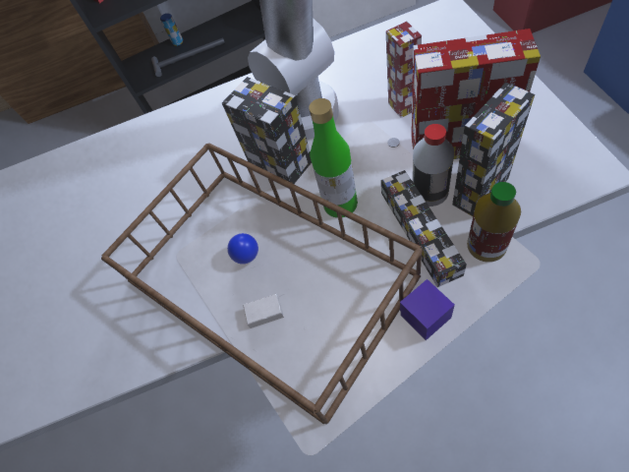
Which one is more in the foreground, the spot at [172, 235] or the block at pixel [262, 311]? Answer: block at pixel [262, 311]
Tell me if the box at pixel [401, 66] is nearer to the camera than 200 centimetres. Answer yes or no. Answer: yes
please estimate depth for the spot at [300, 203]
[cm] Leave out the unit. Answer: 83.0
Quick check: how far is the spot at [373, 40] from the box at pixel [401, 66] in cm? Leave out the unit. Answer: 26.6
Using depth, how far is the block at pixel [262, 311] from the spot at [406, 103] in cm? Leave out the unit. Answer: 46.3
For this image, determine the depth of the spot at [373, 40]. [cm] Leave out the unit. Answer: 101.5
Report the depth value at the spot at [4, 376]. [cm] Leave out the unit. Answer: 75.7
